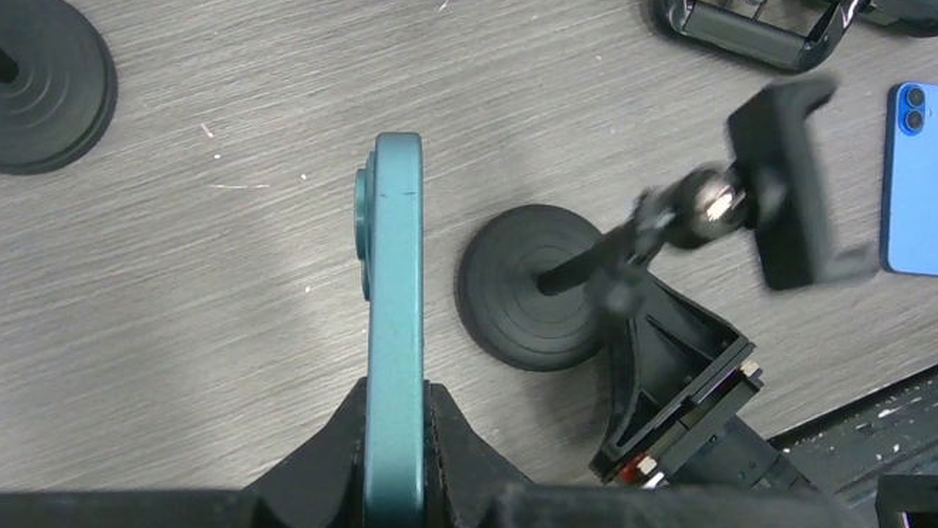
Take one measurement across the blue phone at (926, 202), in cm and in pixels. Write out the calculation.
Actual size ≈ 14.5 cm
Edge pixels: (923, 273), (933, 86)
Size in the image = √((933 − 923)² + (273 − 86)²) = 187 px
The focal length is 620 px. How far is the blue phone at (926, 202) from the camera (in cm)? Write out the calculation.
Depth = focal length × actual size / size in the image = 620 × 14.5 / 187 = 48.1 cm
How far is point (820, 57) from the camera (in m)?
0.436
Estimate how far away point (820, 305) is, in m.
0.462
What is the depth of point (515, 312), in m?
0.411
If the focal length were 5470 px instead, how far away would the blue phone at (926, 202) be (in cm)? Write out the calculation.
Depth = focal length × actual size / size in the image = 5470 × 14.5 / 187 = 424.1 cm
